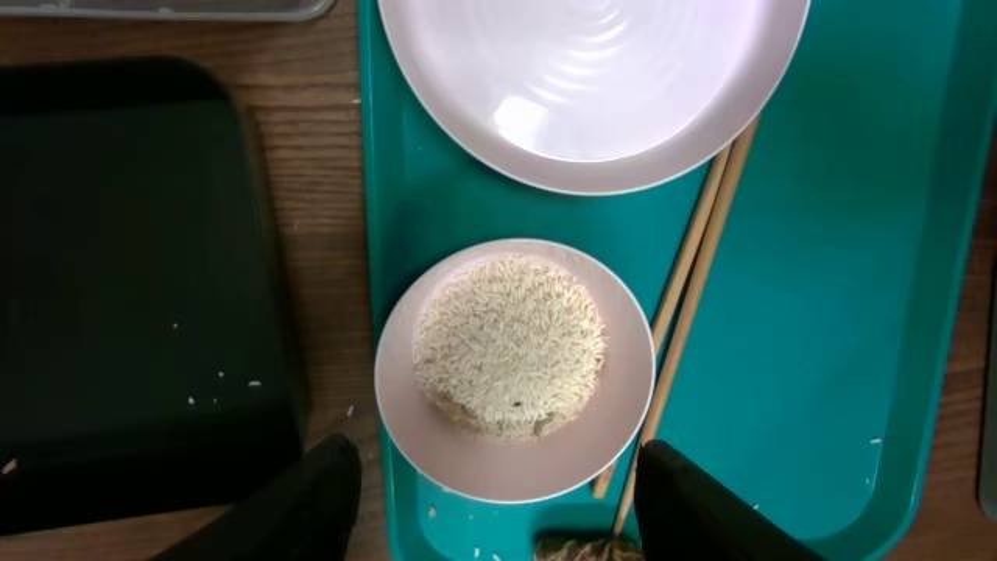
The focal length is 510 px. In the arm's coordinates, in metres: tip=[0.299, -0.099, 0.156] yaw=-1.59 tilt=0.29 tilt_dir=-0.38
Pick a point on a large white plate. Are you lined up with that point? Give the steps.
Large white plate: at (594, 92)
Spot straight below the gripper: (466, 293)
Error right in the picture: about 0.060 m
Error up in the picture: about 0.093 m
Picture right, in the arm's axes = (cos(yaw), sin(yaw)) = (cos(-1.59), sin(-1.59)) = (-0.019, -1.000)
Picture up, in the arm's axes = (-sin(yaw), cos(yaw)) = (1.000, -0.019)
Move = error right * picture right + error up * picture up = 0.060 * (-0.019, -1.000) + 0.093 * (1.000, -0.019) = (0.092, -0.062) m
Target = tip + move = (0.299, -0.099) + (0.092, -0.062) = (0.391, -0.161) m
Distance to move = sqrt(0.092^2 + (-0.062)^2) = 0.111 m
Lined up (within 0.02 m)? 0.111 >= 0.02, so no
